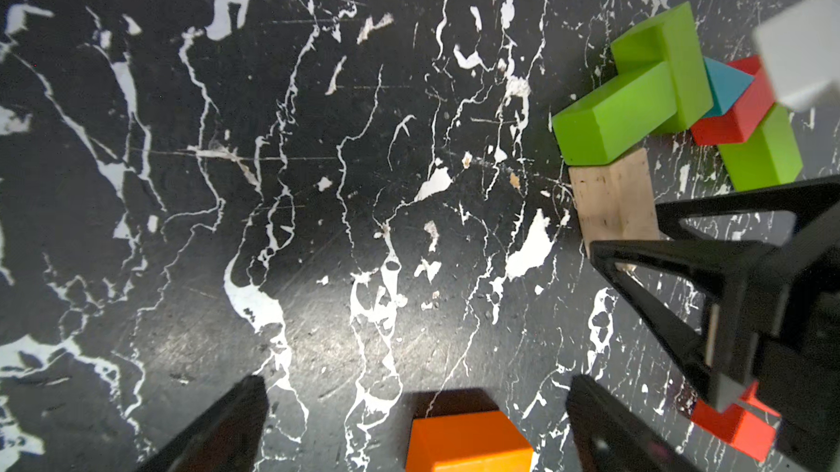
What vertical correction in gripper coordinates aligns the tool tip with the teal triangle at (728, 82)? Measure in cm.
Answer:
Go 7.0 centimeters up.
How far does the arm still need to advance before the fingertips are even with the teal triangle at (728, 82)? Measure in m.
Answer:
Still 0.142 meters.
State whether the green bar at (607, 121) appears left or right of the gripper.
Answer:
right
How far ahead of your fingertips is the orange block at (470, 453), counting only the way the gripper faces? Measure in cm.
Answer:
About 2.5 centimeters along the axis.
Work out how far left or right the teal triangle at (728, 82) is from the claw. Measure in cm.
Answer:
Should be 19.0 centimeters right.
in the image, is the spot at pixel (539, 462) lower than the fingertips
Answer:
Yes.
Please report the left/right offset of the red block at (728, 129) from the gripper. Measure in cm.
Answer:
20.6 centimeters right, more or less.
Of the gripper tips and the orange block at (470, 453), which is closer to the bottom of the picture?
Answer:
The orange block at (470, 453) is nearer the bottom of the picture than the gripper tips.
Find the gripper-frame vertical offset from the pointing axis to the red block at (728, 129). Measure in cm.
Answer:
Go 4.3 centimeters up.
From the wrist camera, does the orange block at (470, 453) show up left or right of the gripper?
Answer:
For the orange block at (470, 453), it's right.
